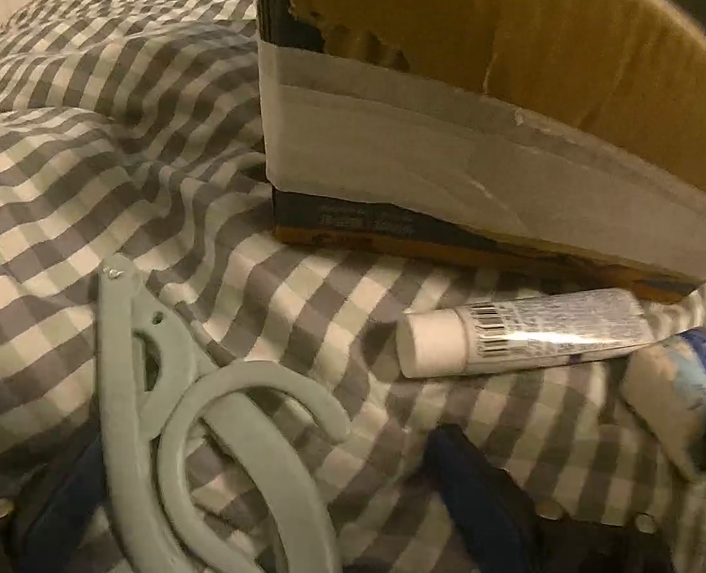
depth of the cardboard box near <482, 88> = 3.0 inches
the point at <381, 168> to the white tube near <521, 340> straight line = 2.5 inches
the white tube near <521, 340> camera range = 4.4 inches
camera-to-point at <58, 528> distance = 2.0 inches
